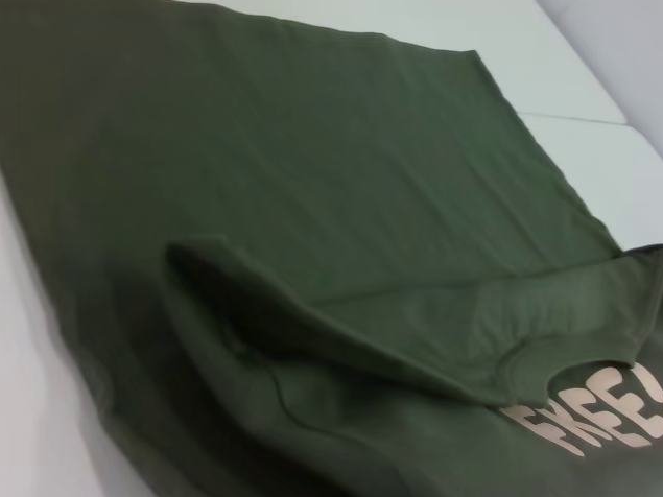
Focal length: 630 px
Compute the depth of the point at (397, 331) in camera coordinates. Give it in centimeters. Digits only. 35.9
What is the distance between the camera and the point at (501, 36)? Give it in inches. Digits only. 31.0
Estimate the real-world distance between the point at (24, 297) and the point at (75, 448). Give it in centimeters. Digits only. 6.6
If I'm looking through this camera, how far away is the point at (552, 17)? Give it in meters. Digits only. 0.938
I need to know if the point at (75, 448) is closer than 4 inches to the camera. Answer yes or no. no
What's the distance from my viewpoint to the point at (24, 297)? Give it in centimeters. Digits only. 26.1
